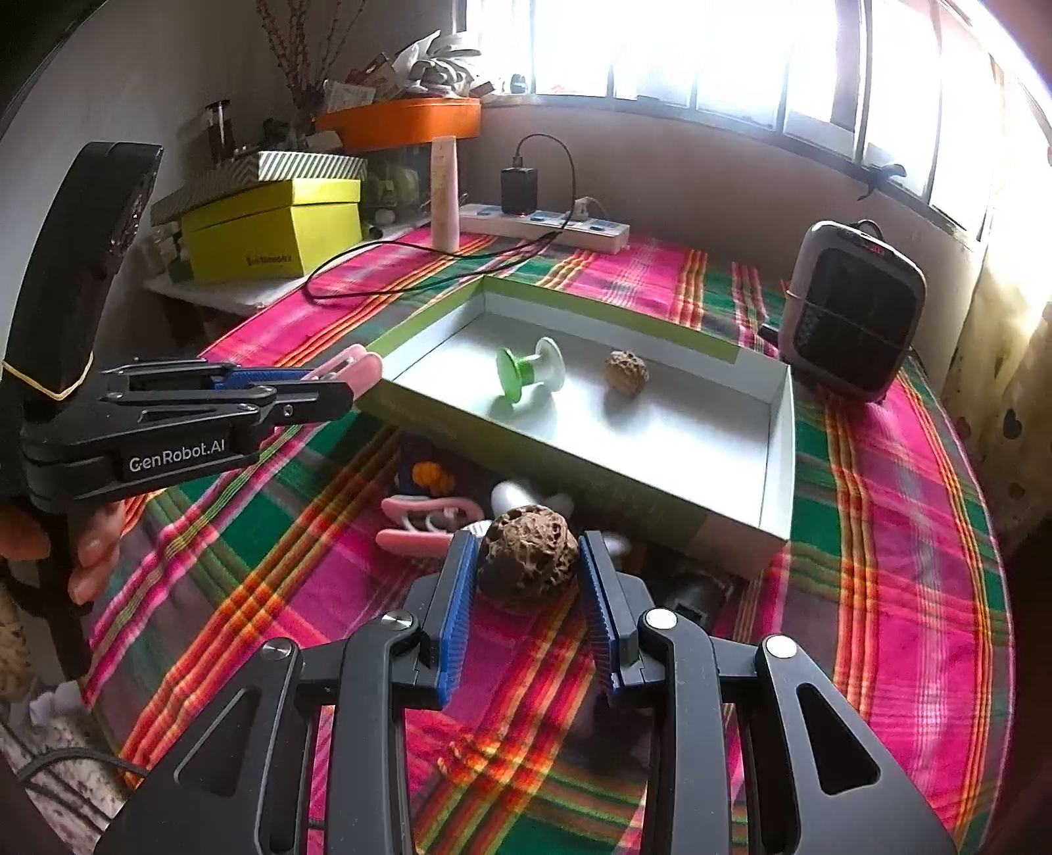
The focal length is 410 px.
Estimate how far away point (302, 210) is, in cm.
37.9
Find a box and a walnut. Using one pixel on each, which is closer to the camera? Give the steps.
Box: at (688, 464), depth ~ 20.9 cm
Walnut: at (626, 375), depth ~ 23.3 cm
Depths: 20.9 < 23.3
Closer to the camera: box
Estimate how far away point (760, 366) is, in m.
0.234
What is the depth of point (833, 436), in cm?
22.9
